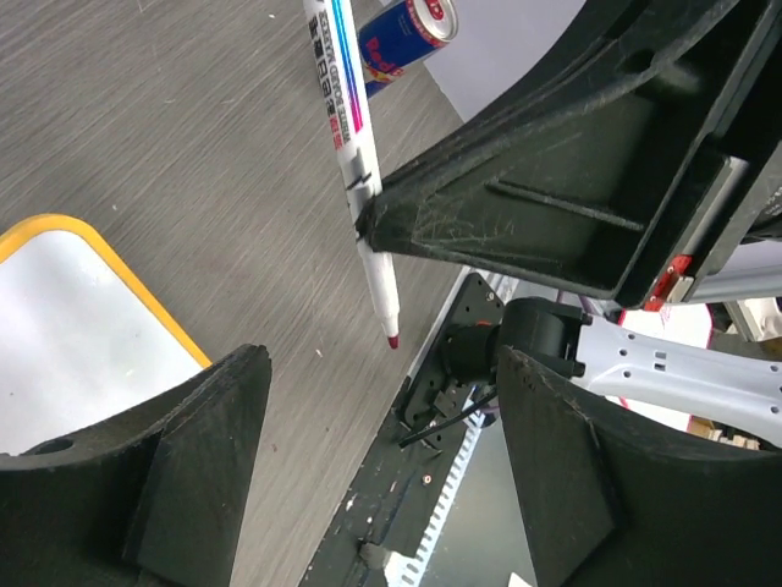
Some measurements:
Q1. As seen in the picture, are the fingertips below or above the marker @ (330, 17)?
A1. In the picture, the fingertips are below the marker @ (330, 17).

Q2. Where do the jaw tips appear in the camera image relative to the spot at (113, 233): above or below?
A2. The jaw tips appear below the spot at (113, 233) in the camera image.

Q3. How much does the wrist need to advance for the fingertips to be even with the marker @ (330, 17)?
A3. The marker @ (330, 17) is 3.3 centimetres ahead.

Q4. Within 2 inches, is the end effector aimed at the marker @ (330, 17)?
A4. No.

